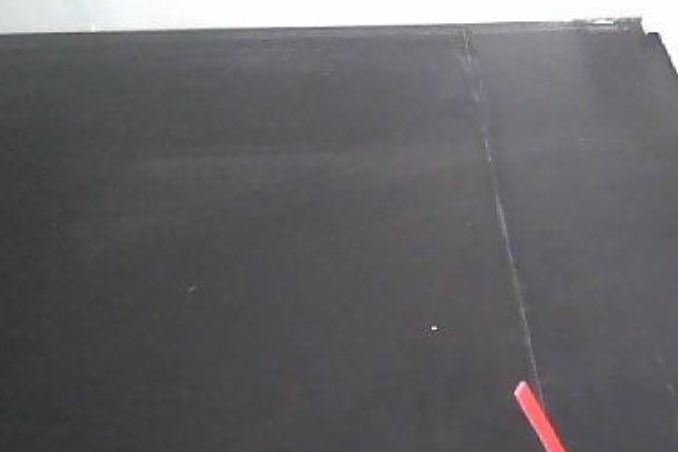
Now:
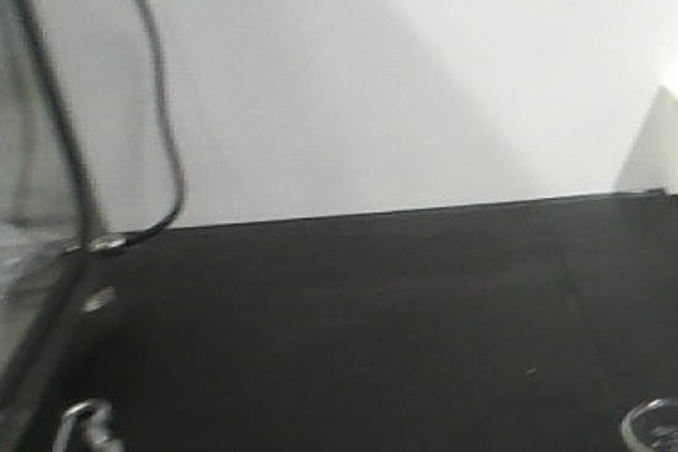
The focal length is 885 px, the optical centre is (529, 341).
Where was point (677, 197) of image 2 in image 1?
[656, 37]
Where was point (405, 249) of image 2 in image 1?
[281, 97]
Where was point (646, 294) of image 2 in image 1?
[600, 201]
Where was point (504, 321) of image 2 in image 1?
[406, 235]
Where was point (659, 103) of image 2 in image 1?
out of view
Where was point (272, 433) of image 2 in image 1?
[57, 422]
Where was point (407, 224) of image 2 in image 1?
[287, 52]
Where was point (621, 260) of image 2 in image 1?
[571, 139]
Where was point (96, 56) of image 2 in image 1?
out of view
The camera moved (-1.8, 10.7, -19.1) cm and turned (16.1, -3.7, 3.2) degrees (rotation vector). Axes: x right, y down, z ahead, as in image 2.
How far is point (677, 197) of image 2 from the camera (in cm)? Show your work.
In image 1: (656, 37)
Lens distortion: small
Without the rotation = (656, 37) rotated by (-16.1, 3.7, -3.2) degrees = (697, 287)
Shift in y = 287 − 197 = 90 px
Pixels from centre = 287 − 341 = -54 px
Depth = (focal length × move down − pixels from centre × move ahead) ÷ shift = (885 × 10.7 − (-54) × (-19.1)) ÷ 90 = (9469.5 − 1031.4) ÷ 90 = 8438.1 ÷ 90 = 93.8 cm
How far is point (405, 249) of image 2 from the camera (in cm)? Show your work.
In image 1: (281, 97)
Lens distortion: small
Without the rotation = (281, 97) rotated by (-16.1, 3.7, -3.2) degrees = (343, 365)
Shift in y = 365 − 249 = 116 px
Pixels from centre = 365 − 341 = 24 px
Depth = (focal length × move down − pixels from centre × move ahead) ÷ shift = (885 × 10.7 − 24 × (-19.1)) ÷ 116 = (9469.5 − (-458.4)) ÷ 116 = 9927.9 ÷ 116 = 85.6 cm
